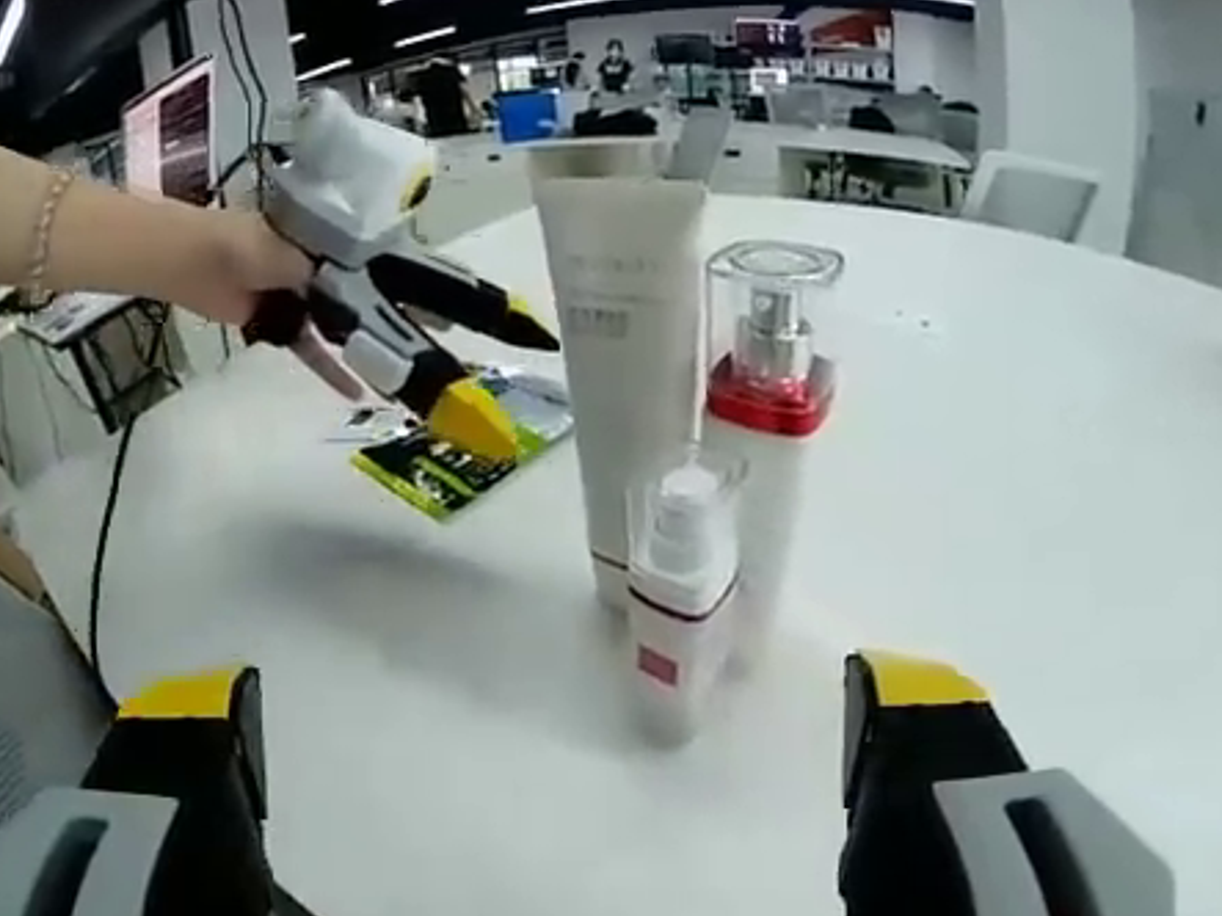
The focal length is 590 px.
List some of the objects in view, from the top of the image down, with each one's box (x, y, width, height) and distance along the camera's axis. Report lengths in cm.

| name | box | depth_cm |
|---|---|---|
| computer monitor | [734, 17, 69, 41] | 419.1 |
| computer monitor | [654, 33, 60, 33] | 460.0 |
| computer monitor | [121, 58, 94, 149] | 60.8 |
| grey mesh chair | [767, 83, 63, 47] | 305.6 |
| blue box | [494, 88, 63, 55] | 272.5 |
| grey mesh chair | [877, 94, 64, 47] | 286.9 |
| grey mesh chair | [941, 105, 38, 52] | 277.1 |
| white squeeze tube | [535, 177, 171, 433] | 18.1 |
| red and white pump bottle | [701, 240, 143, 433] | 16.7 |
| green and black packet | [350, 367, 224, 154] | 37.7 |
| red and white pump bottle | [626, 447, 119, 298] | 14.9 |

